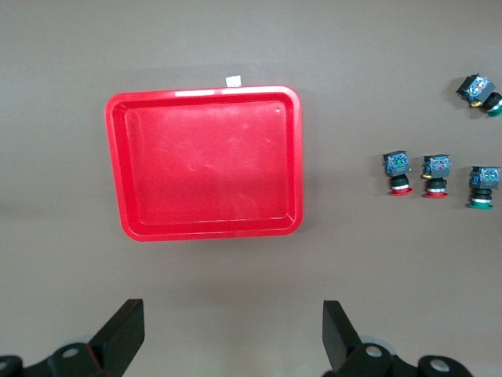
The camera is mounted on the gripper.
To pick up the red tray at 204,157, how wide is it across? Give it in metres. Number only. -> 0.329
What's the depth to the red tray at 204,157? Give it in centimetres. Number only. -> 55.1
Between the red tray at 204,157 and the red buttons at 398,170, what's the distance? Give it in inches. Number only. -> 13.7
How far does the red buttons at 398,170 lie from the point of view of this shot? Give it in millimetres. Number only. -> 535
